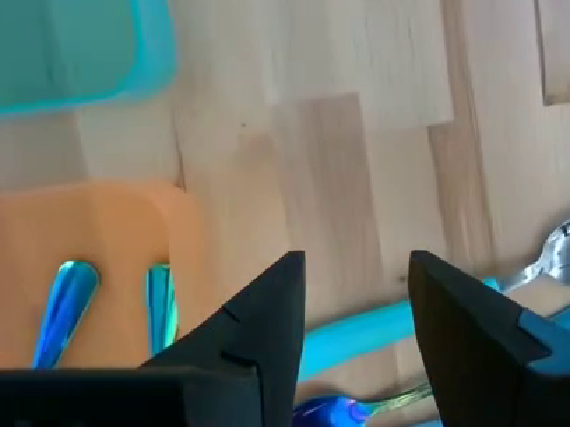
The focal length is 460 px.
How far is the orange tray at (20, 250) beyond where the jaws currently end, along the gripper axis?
About 101 millimetres, forward only.
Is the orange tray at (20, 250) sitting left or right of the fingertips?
The answer is left.
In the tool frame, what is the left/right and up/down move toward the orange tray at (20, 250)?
Go 160 millimetres to the left and 45 millimetres down.
